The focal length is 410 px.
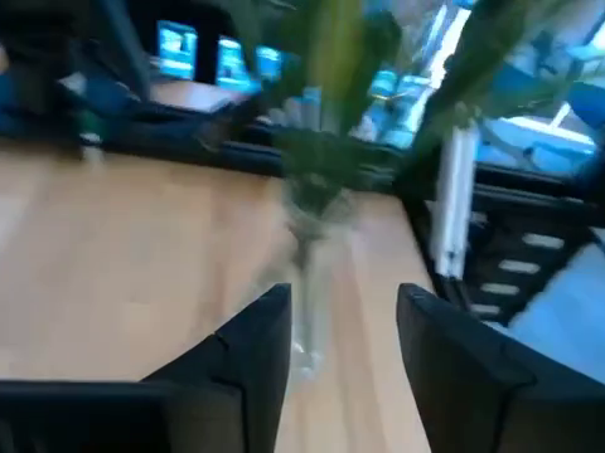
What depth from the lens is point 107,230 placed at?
306mm

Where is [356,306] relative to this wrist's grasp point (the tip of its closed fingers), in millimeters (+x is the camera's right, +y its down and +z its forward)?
(33, 41, 201)

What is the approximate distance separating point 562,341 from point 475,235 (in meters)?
1.397

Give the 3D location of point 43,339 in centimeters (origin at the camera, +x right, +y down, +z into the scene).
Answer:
(-15.2, 6.6, 23.4)

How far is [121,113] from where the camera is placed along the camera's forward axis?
38.5 centimetres

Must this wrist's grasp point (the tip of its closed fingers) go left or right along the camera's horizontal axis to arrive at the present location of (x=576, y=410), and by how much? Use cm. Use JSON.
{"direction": "right", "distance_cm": 2.3}

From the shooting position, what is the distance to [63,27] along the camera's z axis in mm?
312

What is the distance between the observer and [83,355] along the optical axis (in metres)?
0.233

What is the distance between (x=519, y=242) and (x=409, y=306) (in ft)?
1.434

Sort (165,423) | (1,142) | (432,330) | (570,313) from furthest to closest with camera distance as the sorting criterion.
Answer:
(570,313) → (1,142) → (432,330) → (165,423)

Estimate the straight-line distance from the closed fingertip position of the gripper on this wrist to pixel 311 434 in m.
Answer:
0.157

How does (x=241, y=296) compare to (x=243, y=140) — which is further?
(x=243, y=140)

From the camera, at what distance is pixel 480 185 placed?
45.2 centimetres

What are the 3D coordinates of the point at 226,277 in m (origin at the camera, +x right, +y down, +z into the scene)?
(-0.057, 0.038, 0.301)

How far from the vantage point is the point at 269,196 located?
1.259 feet

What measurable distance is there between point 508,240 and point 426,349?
17.16 inches

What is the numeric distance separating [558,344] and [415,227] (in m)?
1.471

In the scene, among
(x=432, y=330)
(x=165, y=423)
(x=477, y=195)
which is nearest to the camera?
(x=165, y=423)

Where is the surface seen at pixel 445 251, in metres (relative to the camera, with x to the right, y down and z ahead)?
(0.125, 0.022, 0.359)

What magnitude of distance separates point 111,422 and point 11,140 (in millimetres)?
411

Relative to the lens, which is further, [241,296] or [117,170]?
[117,170]

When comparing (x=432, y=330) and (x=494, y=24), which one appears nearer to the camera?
(x=432, y=330)

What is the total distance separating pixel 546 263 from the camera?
0.493 meters

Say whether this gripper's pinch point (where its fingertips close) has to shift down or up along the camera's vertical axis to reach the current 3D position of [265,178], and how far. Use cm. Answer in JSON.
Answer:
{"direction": "up", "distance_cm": 6.8}

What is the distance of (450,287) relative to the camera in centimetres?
34.6

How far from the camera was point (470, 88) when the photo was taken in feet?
1.141

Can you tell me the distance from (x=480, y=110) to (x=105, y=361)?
0.350 meters
